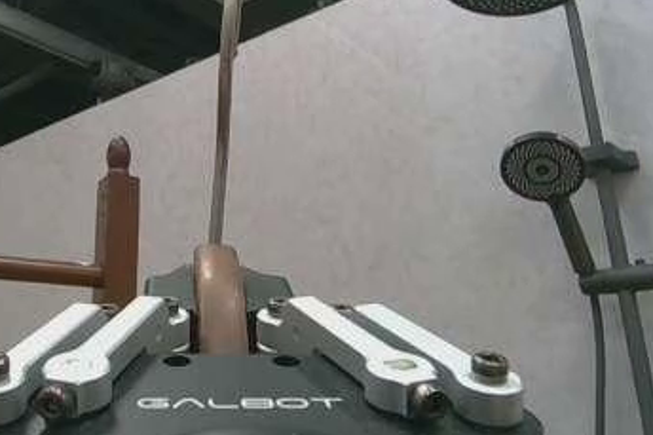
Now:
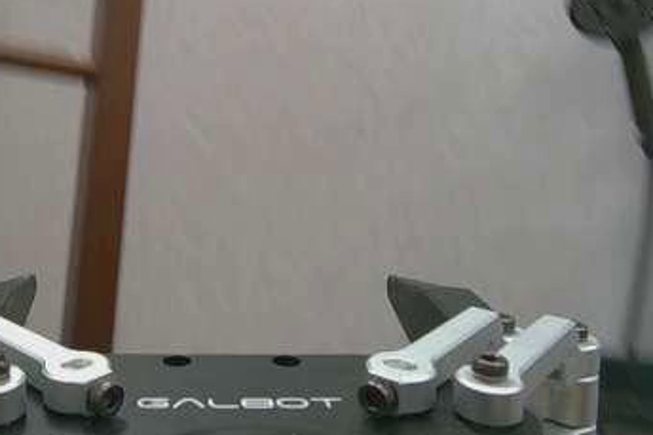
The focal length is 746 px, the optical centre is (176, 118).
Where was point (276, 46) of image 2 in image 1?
[250, 202]
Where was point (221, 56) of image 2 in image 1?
[199, 212]
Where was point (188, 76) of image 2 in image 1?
[170, 233]
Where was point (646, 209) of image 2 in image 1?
[595, 347]
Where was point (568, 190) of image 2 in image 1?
[526, 331]
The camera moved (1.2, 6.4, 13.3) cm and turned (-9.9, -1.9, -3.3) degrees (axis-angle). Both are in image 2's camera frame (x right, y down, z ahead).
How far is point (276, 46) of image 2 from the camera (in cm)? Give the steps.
Match in image 1: (250, 202)
Lens distortion: small
With the camera's turn undone = (250, 202) rotated by (9.9, 1.9, 3.3) degrees = (273, 78)
Shift in y = 78 - 46 = 32 px
Pixels from centre = 78 - 118 = -40 px
Depth = (focal length * move down - pixels from centre * move ahead) / shift = (746 * 6.4 - (-40) * 13.3) / 32 = (4774.4 - (-532)) / 32 = 5306.4 / 32 = 165.8 cm
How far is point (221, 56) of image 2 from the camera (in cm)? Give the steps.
Match in image 1: (199, 212)
Lens distortion: small
With the camera's turn undone = (199, 212) rotated by (9.9, 1.9, 3.3) degrees = (222, 85)
Shift in y = 85 - 56 = 29 px
Pixels from centre = 85 - 118 = -33 px
Depth = (focal length * move down - pixels from centre * move ahead) / shift = (746 * 6.4 - (-33) * 13.3) / 29 = (4774.4 - (-438.9)) / 29 = 5213.3 / 29 = 179.8 cm
